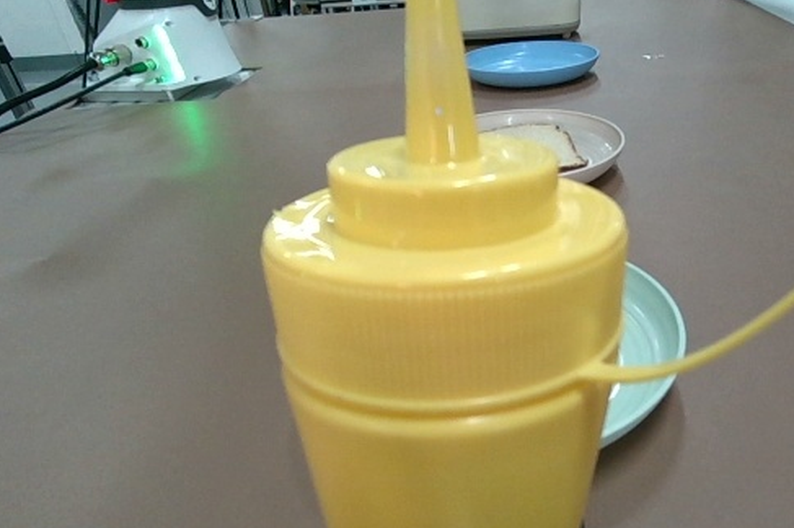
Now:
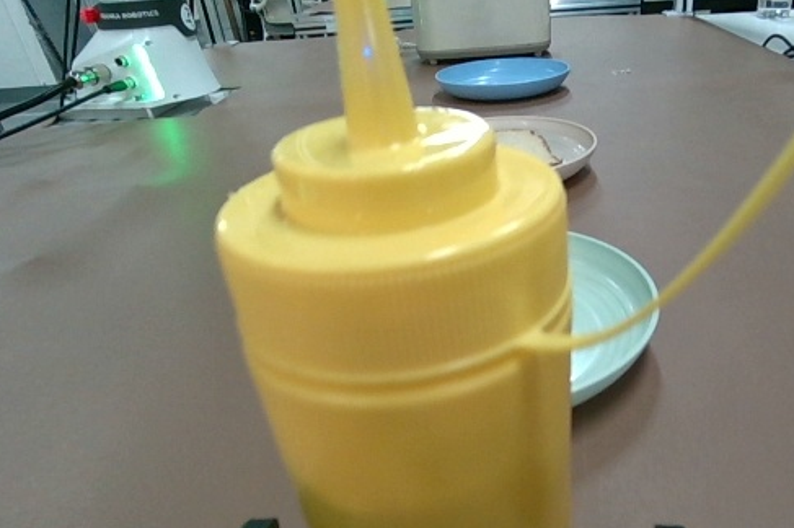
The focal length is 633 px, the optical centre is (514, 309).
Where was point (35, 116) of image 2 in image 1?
[57, 98]
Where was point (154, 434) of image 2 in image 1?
[158, 462]
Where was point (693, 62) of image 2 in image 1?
[729, 47]
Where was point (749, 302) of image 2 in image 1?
[781, 331]
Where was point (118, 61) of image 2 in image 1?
[138, 42]
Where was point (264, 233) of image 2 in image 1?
moved
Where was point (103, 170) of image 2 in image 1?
[122, 158]
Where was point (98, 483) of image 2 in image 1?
[100, 517]
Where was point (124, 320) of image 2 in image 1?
[135, 330]
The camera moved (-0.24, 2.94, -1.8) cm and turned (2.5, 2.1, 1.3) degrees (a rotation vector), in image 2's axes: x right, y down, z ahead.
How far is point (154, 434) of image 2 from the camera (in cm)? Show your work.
Same point in image 1: (158, 462)
Lens distortion: small
With the camera's turn undone = (158, 462) rotated by (-2.5, -2.1, -1.3) degrees = (126, 504)
Shift in y = 504 - 434 = 70 px
Pixels from centre = 504 - 309 = 195 px
Depth = (focal length * move down - pixels from centre * move ahead) / shift = (633 * 2.94 - 195 * (-1.8)) / 70 = (1861.02 - (-351)) / 70 = 2212.02 / 70 = 31.6 cm
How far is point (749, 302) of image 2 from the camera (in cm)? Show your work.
Same point in image 1: (781, 331)
Lens distortion: small
With the camera's turn undone = (781, 331) rotated by (-2.5, -2.1, -1.3) degrees = (755, 352)
Shift in y = 352 - 302 = 50 px
Pixels from centre = 352 - 309 = 43 px
Depth = (focal length * move down - pixels from centre * move ahead) / shift = (633 * 2.94 - 43 * (-1.8)) / 50 = (1861.02 - (-77.4)) / 50 = 1938.42 / 50 = 38.8 cm
